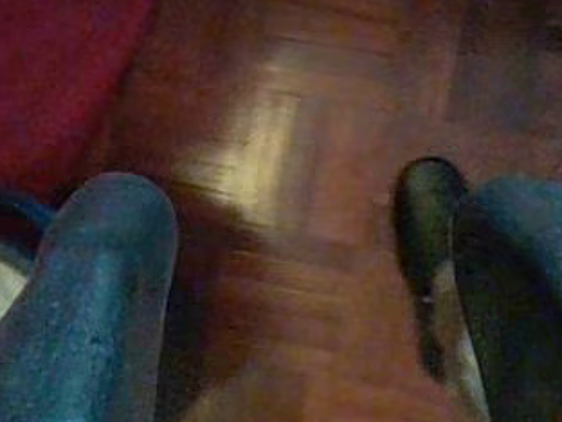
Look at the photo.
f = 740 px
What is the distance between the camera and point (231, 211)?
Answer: Roughly 69.3 centimeters.
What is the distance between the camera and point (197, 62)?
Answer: Roughly 68.5 centimeters.
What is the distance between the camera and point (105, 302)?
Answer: Roughly 6.8 centimeters.
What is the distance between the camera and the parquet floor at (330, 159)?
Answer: Roughly 67.8 centimeters.
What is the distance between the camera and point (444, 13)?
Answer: Roughly 65.7 centimeters.
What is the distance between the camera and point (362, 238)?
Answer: Roughly 67.9 centimeters.
